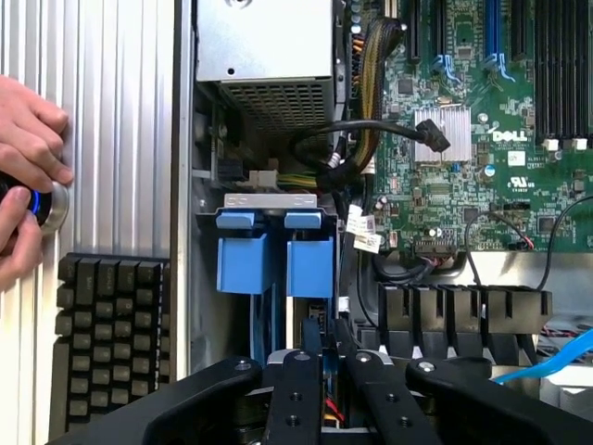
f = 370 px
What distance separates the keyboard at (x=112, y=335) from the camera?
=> Its depth is about 31 cm.
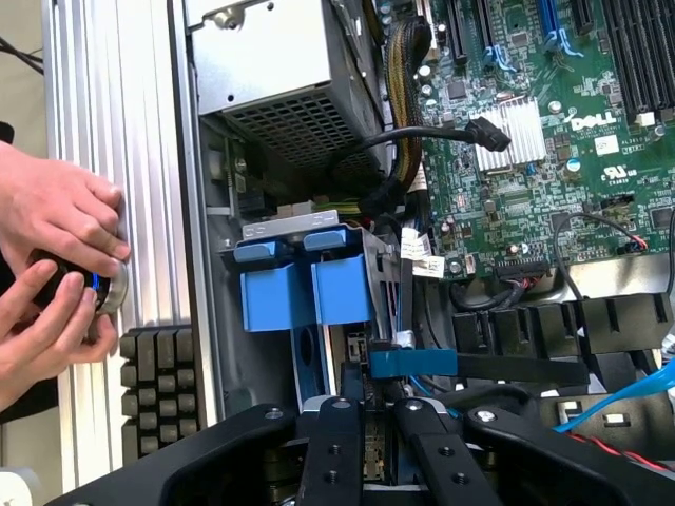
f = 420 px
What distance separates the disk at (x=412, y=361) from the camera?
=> Its depth is about 13 cm.
